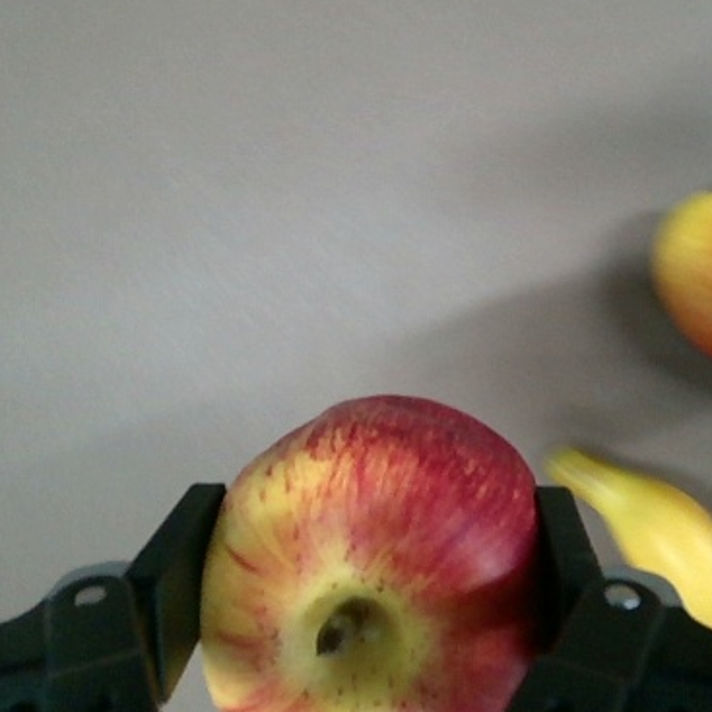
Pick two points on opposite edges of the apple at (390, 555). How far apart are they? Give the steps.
Real size ≈ 5.8 cm
Edge pixels: (208, 555), (536, 555)
Size in the image = 536 − 208 = 328 px
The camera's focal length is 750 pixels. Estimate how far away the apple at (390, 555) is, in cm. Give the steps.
Depth = focal length × real size ÷ size in the image = 750 × 5.8 ÷ 328 = 13.3 cm
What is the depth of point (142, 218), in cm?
32.7
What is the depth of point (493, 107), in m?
0.307
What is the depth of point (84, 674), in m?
0.087
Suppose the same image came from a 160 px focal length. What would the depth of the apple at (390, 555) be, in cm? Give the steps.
Depth = focal length × real size ÷ size in the image = 160 × 5.8 ÷ 328 = 2.8 cm
